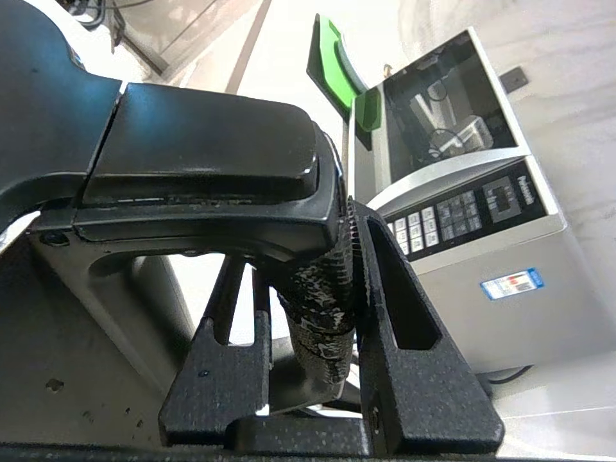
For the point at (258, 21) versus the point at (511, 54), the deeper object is the point at (511, 54).
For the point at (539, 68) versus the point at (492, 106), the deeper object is the point at (539, 68).
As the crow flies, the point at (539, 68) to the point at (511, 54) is 137 mm.
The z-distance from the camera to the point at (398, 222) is 584 mm.
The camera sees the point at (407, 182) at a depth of 591 mm.
